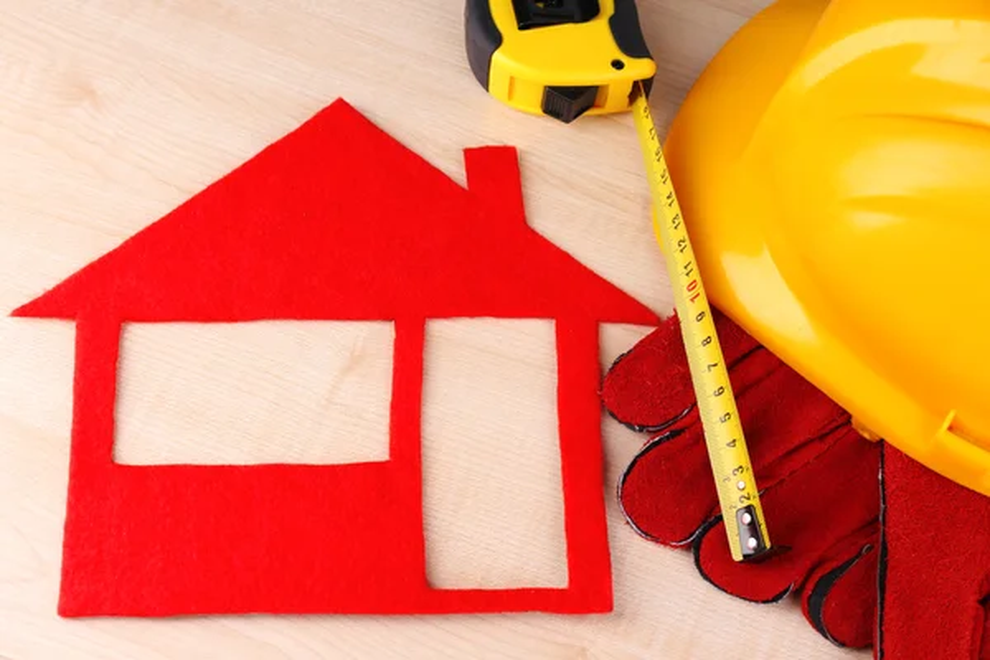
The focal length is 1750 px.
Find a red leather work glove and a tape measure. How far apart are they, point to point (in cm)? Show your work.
Red leather work glove: at (784, 467), depth: about 66.6 cm
Tape measure: at (705, 355), depth: about 66.1 cm
Gap across the image: about 5.3 cm
Depth gap = 66.6 - 66.1 = 0.5 cm
Total distance = sqrt(gap across the image^2 + depth gap^2) = sqrt(5.3^2 + 0.5^2) = 5.3 cm
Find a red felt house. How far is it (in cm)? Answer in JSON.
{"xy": [322, 269], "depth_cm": 69.3}
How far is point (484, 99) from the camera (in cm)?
73.3
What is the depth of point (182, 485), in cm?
65.9
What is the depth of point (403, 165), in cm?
71.3
